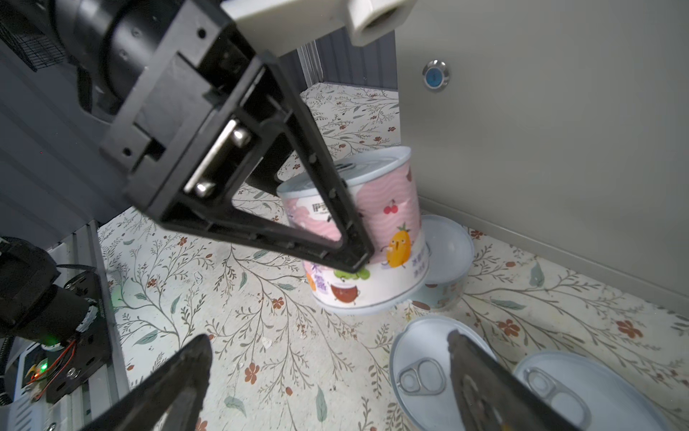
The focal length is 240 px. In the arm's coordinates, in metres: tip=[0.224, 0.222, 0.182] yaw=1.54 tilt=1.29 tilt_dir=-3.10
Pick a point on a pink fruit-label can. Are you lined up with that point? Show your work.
Pink fruit-label can: pixel (388, 223)
Spot straight below the gripper: (374, 423)
Gap right in the picture ~ 0.031 m
Gap up in the picture ~ 0.042 m
Picture right, in the arm's axes = (cos(yaw), sin(yaw)) = (cos(1.54), sin(1.54)) = (0.031, 1.000)
Picture up, in the arm's axes = (-sin(yaw), cos(yaw)) = (-1.000, 0.031)
Move = gap right * picture right + gap up * picture up = 0.031 * (0.031, 1.000) + 0.042 * (-1.000, 0.031) = (-0.041, 0.032) m
Goal = tip + move = (0.224, 0.222) + (-0.041, 0.032) = (0.183, 0.254) m
Distance to move = sqrt((-0.041)**2 + 0.032**2) = 0.052 m
Lined up (within 0.02 m)? 0.052 >= 0.02, so no
